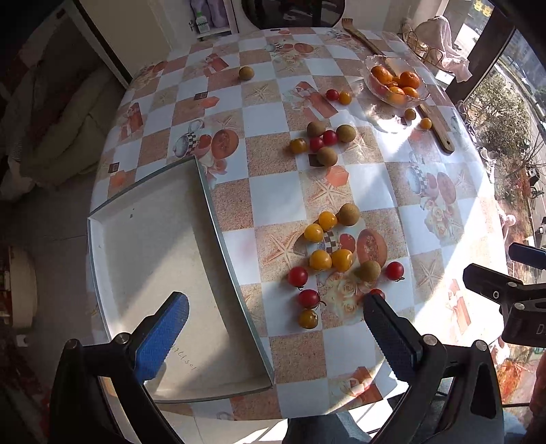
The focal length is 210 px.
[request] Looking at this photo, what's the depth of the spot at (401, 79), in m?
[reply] The spot at (401, 79) sits about 0.251 m away.
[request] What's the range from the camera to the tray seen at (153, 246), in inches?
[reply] The tray seen at (153, 246) sits about 9.9 in away.
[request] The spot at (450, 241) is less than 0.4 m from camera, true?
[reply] yes
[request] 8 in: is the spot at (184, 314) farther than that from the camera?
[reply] no
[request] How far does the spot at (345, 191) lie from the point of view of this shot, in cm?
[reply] The spot at (345, 191) sits about 25.2 cm away.
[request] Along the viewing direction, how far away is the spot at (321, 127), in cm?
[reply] Maybe 25.3 cm.
